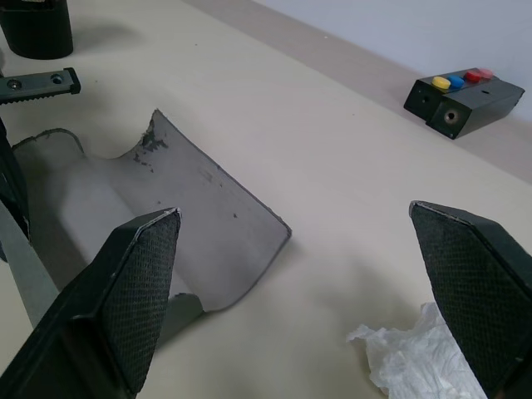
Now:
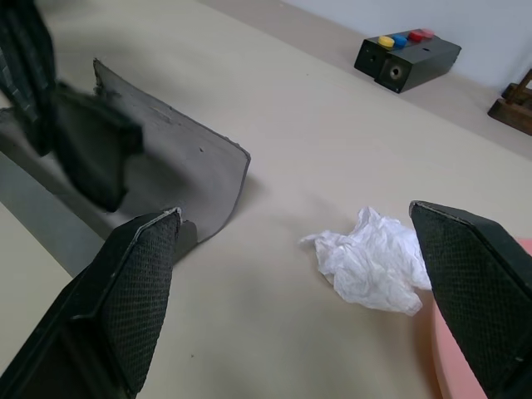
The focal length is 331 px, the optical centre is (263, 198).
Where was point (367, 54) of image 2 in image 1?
[419, 95]
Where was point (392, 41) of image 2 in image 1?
[448, 82]
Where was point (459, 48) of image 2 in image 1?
[522, 91]
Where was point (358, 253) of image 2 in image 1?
[422, 364]
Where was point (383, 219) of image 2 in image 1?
hidden
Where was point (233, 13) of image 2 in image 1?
[277, 46]
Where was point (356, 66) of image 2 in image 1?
[406, 107]
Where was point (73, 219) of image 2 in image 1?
hidden
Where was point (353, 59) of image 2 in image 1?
[403, 99]
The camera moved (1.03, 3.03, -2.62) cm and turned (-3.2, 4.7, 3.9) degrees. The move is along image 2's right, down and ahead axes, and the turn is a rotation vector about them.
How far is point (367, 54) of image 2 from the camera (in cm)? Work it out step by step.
Match in image 1: (419, 95)
Lens distortion: small
Corrected for the turn = (419, 95) rotated by (3.2, -4.7, -3.9) degrees = (382, 69)
Shift in x = 382 - 367 = 15 px
Pixels from centre = 382 - 263 = 119 px
Depth = (focal length * move right - pixels from centre * move ahead) / shift = (331 * 1.03 - 119 * (-2.62)) / 15 = (340.93 - (-311.78)) / 15 = 652.71 / 15 = 43.5 cm
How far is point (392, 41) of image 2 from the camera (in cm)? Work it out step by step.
Match in image 1: (448, 82)
Lens distortion: small
Corrected for the turn = (448, 82) rotated by (3.2, -4.7, -3.9) degrees = (409, 55)
Shift in x = 409 - 392 = 17 px
Pixels from centre = 409 - 263 = 146 px
Depth = (focal length * move right - pixels from centre * move ahead) / shift = (331 * 1.03 - 146 * (-2.62)) / 17 = (340.93 - (-382.52)) / 17 = 723.45 / 17 = 42.6 cm
